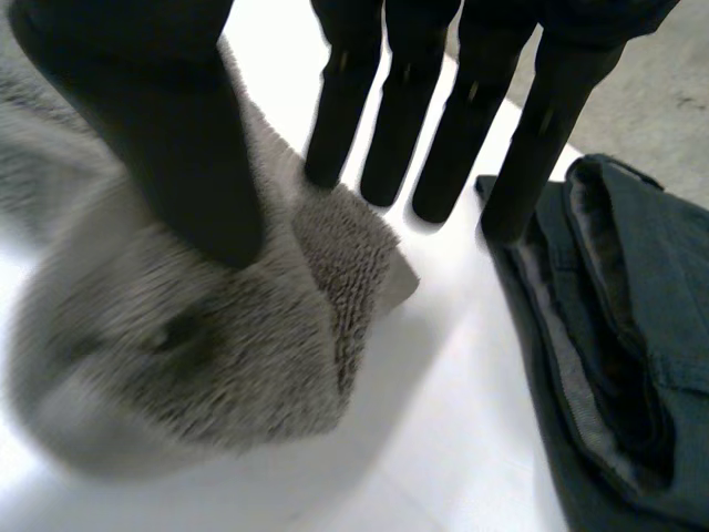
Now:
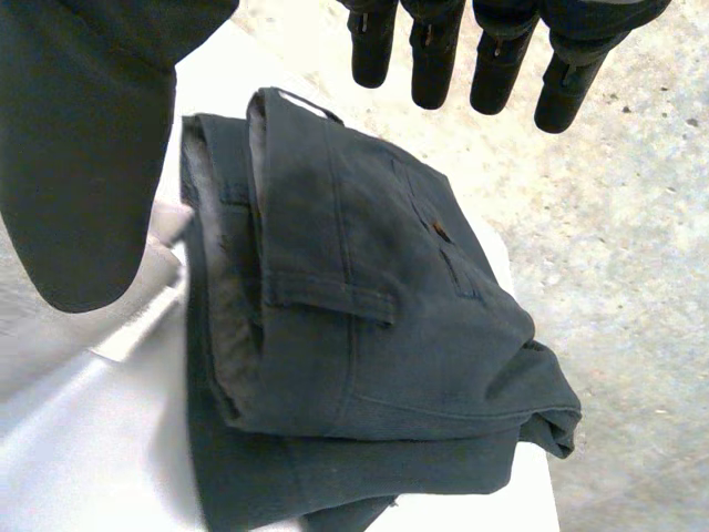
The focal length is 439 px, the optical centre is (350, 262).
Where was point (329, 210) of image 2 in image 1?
[686, 288]
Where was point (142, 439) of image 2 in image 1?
[531, 491]
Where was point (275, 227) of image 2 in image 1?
[646, 307]
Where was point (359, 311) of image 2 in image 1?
out of view
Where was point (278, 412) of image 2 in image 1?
[695, 502]
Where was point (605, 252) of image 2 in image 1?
out of view
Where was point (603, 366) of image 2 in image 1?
out of view
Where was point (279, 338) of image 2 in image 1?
[688, 425]
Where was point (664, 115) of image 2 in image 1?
out of view
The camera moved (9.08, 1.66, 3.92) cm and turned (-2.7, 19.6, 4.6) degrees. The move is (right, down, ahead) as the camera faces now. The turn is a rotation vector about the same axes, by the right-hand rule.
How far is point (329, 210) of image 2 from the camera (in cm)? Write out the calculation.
Same point in image 1: (686, 288)
Lens distortion: small
Corrected for the turn = (686, 288) rotated by (2.7, -19.6, -4.6) degrees = (491, 247)
Disparity in x = 491 - 329 = 162 px
Pixels from centre = 491 - 350 = 141 px
Depth = (focal length * move right - pixels from centre * move ahead) / disparity = (439 * 9.08 - 141 * 3.92) / 162 = (3986.12 - 552.72) / 162 = 3433.4 / 162 = 21.2 cm
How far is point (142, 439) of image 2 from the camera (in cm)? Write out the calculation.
Same point in image 1: (531, 491)
Lens distortion: small
Corrected for the turn = (531, 491) rotated by (2.7, -19.6, -4.6) degrees = (384, 441)
Disparity in x = 384 - 142 = 242 px
Pixels from centre = 384 - 350 = 34 px
Depth = (focal length * move right - pixels from centre * move ahead) / disparity = (439 * 9.08 - 34 * 3.92) / 242 = (3986.12 - 133.28) / 242 = 3852.84 / 242 = 15.9 cm
